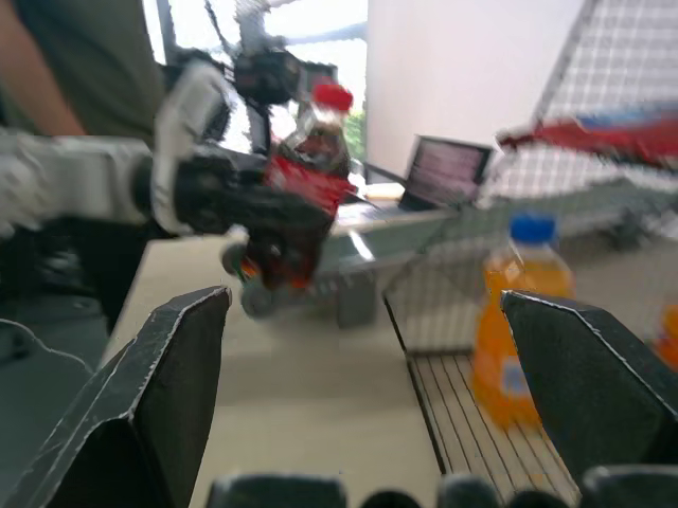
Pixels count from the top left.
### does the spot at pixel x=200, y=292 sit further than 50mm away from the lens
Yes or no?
Yes

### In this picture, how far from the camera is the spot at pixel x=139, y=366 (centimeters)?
6.3cm

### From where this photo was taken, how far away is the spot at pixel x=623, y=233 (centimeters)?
57.6cm

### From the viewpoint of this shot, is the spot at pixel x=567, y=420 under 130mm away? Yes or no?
Yes

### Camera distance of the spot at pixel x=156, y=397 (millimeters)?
62mm

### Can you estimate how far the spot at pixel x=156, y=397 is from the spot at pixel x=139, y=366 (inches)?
0.2in

